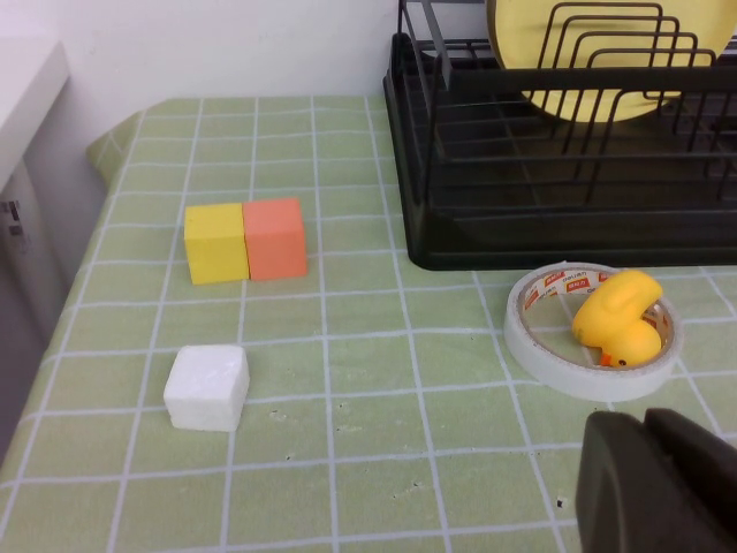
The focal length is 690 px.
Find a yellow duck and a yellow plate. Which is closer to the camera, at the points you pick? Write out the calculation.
Yellow duck: pixel (607, 323), depth ≈ 37.6 cm
Yellow plate: pixel (518, 22), depth ≈ 53.8 cm
Compare the depths: 37.6 < 53.8
Closer to the camera: yellow duck
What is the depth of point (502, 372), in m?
0.386
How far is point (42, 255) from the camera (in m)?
0.715
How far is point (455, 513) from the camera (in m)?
0.320
